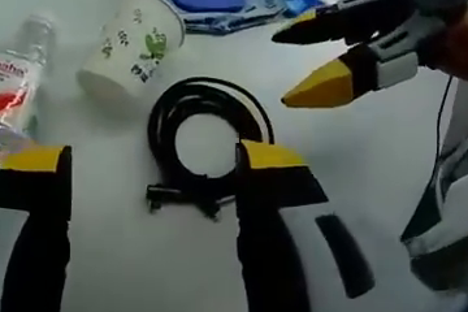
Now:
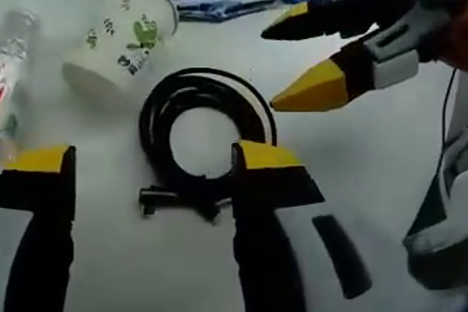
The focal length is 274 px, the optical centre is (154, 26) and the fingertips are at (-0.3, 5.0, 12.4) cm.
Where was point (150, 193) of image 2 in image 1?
[156, 189]
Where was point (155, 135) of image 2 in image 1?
[162, 137]
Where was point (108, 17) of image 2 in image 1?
[122, 29]
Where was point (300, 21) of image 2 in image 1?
[308, 28]
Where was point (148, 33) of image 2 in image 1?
[158, 45]
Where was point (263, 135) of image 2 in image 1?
[261, 140]
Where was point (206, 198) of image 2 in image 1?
[207, 196]
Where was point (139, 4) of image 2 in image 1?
[150, 18]
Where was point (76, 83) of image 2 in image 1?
[90, 89]
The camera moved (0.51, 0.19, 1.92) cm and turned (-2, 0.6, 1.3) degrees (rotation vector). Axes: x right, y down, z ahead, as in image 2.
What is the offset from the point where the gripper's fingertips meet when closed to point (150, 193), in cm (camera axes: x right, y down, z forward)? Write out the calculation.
Match in image 1: (156, 189)
Lens distortion: significant, but it mostly cancels in the depth
Without the rotation = (156, 189) rotated by (2, -0.6, -1.3) degrees = (157, 176)
Parallax in y = 176 - 193 = -17 px
Pixels from centre = 176 - 26 = 150 px
Depth = (focal length * move down - pixels from centre * move ahead) / parallax = (274 * 0.19 - 150 * 1.92) / (-17) = (52.06 - 288) / (-17) = -235.94 / (-17) = 13.9 cm
Right of the camera ~ -0.2 cm
Down from the camera ~ 9.8 cm
Offset = (right, down, depth) - fingertips = (-0.2, 9.8, 13.9) - (-0.3, 5.0, 12.4) = (0.1, 4.8, 1.5) cm
Between the fingers? no
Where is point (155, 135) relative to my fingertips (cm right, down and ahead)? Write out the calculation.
Match in image 1: (162, 137)
Lens distortion: small
Without the rotation = (162, 137) rotated by (2, -0.6, -1.3) degrees = (161, 126)
Parallax in y = 126 - 135 = -9 px, too small to triangulate
Depth ~ 17.7 cm
Right of the camera ~ 0.1 cm
Down from the camera ~ 7.5 cm
Offset = (right, down, depth) - fingertips = (0.1, 7.5, 17.7) - (-0.3, 5.0, 12.4) = (0.4, 2.5, 5.3) cm
Between the fingers? no
